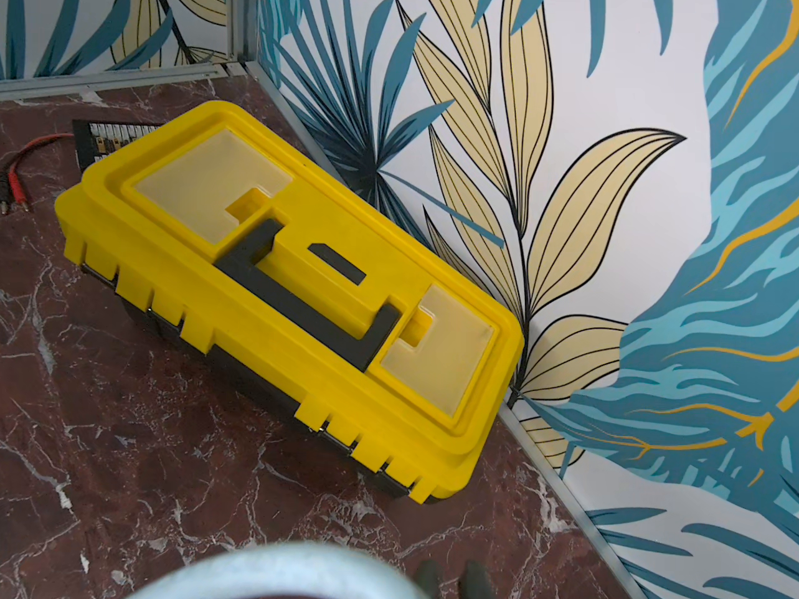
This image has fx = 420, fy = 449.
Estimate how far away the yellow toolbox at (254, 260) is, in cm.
30.0
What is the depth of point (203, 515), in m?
0.383
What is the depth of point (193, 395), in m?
0.421
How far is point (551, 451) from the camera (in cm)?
57.1
